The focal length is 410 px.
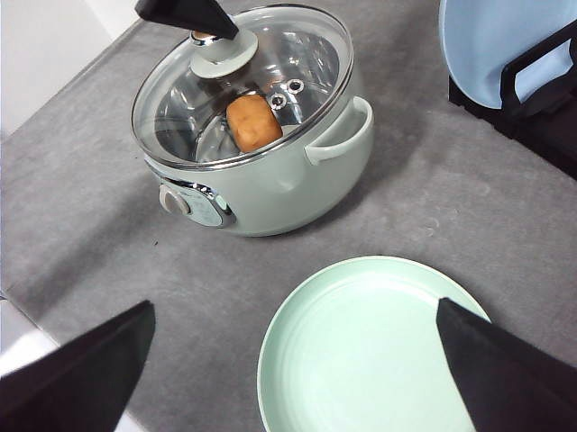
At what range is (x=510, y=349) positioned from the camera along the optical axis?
0.299ft

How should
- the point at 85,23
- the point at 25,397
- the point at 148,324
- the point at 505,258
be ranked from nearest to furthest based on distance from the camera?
1. the point at 25,397
2. the point at 148,324
3. the point at 505,258
4. the point at 85,23

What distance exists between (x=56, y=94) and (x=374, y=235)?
722 mm

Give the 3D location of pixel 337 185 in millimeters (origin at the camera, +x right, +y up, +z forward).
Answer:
(41, 29, 407)

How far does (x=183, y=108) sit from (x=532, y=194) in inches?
15.33

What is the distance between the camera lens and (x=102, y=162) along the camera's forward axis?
0.64 m

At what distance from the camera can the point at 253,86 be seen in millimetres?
502

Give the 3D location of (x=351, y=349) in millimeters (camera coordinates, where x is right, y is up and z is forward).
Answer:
(49, -120, 363)

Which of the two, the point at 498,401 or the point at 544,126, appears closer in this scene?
the point at 498,401

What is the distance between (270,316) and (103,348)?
0.33 m

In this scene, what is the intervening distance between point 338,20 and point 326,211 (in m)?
0.20

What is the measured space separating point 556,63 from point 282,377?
1.423 ft

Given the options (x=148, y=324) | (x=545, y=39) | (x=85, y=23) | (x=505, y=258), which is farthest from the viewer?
(x=85, y=23)

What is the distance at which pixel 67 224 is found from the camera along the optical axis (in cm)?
58.0

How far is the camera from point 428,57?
55.4cm

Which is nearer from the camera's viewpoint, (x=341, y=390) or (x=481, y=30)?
(x=341, y=390)

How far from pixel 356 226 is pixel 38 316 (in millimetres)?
401

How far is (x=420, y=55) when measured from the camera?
1.835 feet

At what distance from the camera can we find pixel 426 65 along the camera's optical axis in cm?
54.5

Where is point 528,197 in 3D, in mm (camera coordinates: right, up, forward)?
(227, 17, 400)

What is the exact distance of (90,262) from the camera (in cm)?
52.7

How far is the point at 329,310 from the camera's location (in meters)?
0.38

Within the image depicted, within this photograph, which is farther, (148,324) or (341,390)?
(341,390)
